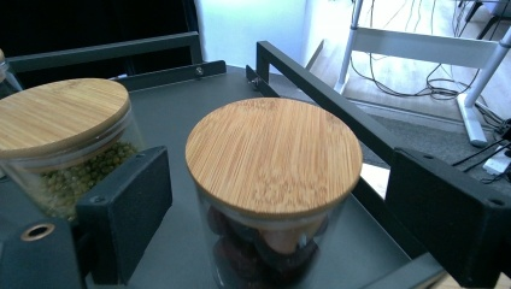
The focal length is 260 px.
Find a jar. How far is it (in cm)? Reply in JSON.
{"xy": [70, 135], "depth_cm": 10.8}
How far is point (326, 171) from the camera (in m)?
0.09
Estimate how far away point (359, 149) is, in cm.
9.7
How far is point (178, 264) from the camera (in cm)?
15.5
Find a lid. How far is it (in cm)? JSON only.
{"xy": [274, 152], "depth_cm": 9.6}
